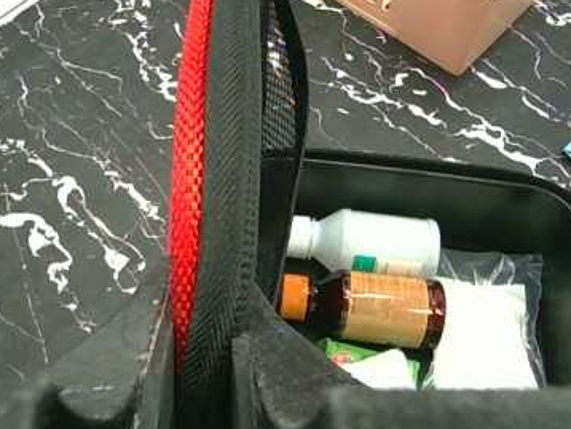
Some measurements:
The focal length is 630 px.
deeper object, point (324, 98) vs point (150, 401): point (324, 98)
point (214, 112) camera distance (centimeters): 10.3
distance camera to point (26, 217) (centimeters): 45.7
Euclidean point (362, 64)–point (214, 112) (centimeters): 46.9
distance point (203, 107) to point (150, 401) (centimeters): 4.8
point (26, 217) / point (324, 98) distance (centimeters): 26.0
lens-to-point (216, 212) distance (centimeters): 9.8
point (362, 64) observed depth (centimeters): 55.1
